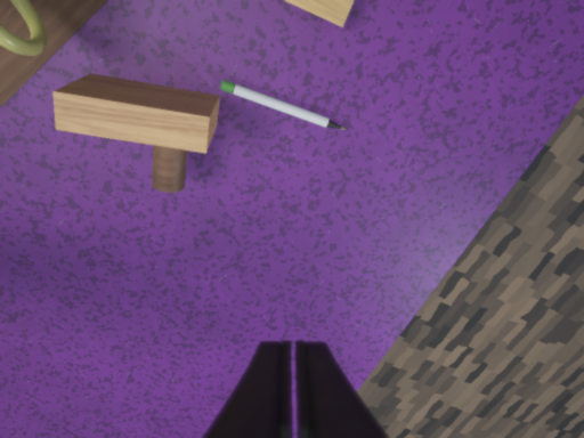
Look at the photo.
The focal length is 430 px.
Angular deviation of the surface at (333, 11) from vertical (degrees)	90°
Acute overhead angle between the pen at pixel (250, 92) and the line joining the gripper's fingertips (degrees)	19°
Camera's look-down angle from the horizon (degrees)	62°
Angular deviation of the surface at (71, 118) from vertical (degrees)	90°
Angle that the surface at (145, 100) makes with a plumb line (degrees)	1°
